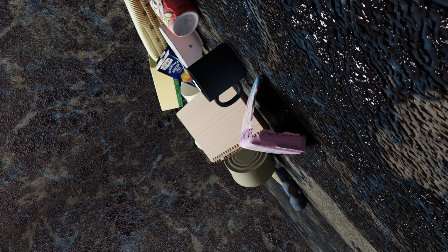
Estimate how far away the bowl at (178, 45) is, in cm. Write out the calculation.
Edge pixels: (163, 24), (192, 64)
Real span ~ 11.1 cm
Span in the image = sqrt((192 - 163)**2 + (64 - 24)**2) = 49 px
Focal length ~ 320 px
Distance from the camera = focal length * real span / span in the image = 320 * 11.1 / 49 = 72.5 cm
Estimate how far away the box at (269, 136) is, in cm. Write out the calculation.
Edge pixels: (259, 77), (260, 151)
Real span ~ 13.1 cm
Span in the image = sqrt((260 - 259)**2 + (151 - 77)**2) = 74 px
Distance from the camera = focal length * real span / span in the image = 320 * 13.1 / 74 = 56.6 cm
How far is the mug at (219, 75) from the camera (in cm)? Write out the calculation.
Edge pixels: (204, 55), (237, 100)
Real span ~ 9.9 cm
Span in the image = sqrt((237 - 204)**2 + (100 - 55)**2) = 56 px
Distance from the camera = focal length * real span / span in the image = 320 * 9.9 / 56 = 56.6 cm
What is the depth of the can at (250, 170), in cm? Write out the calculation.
Edge pixels: (224, 163), (275, 163)
Real span ~ 13.8 cm
Span in the image = 275 - 224 = 51 px
Distance from the camera = focal length * real span / span in the image = 320 * 13.8 / 51 = 86.6 cm
